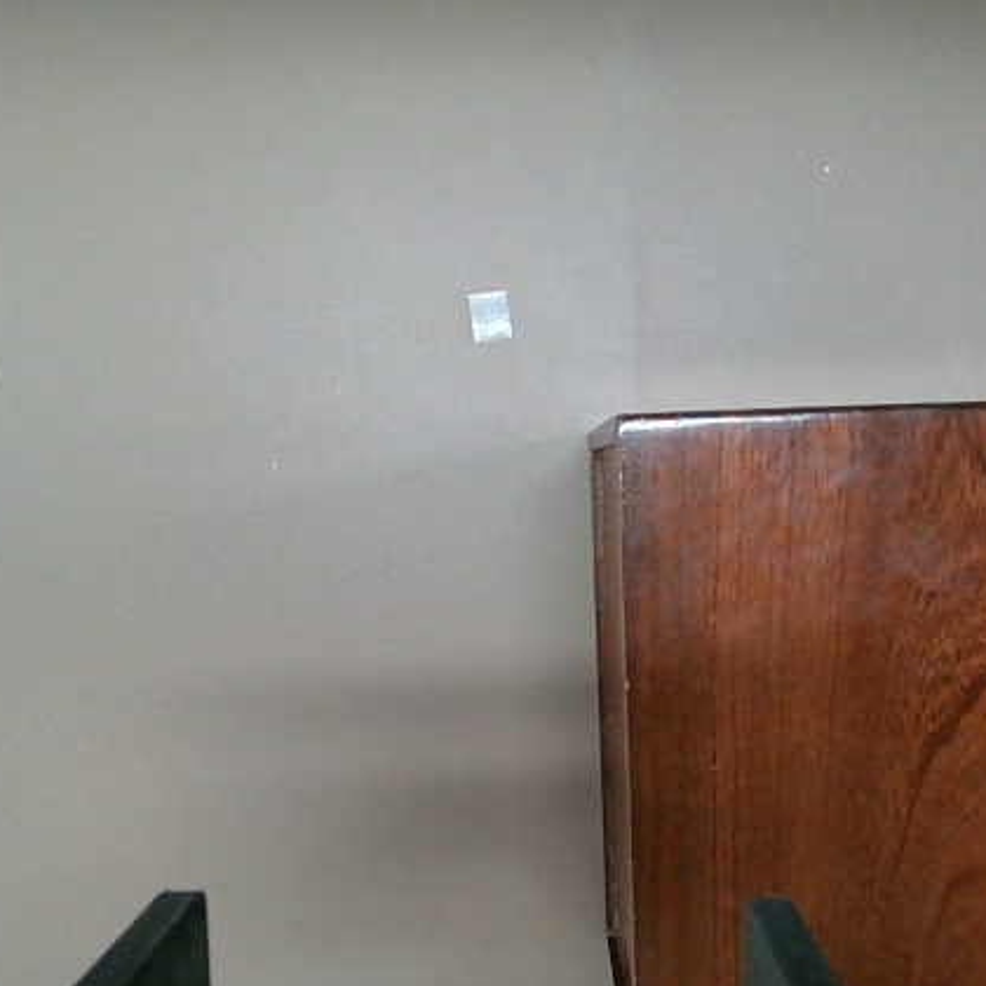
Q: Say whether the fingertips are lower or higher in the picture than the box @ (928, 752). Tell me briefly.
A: In the picture, the fingertips appear lower than the box @ (928, 752).
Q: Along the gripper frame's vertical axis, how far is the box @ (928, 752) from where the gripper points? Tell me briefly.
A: It's 1.4 in down.
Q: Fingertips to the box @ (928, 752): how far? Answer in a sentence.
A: The distance separating the box @ (928, 752) from the fingertips is 11.4 in.
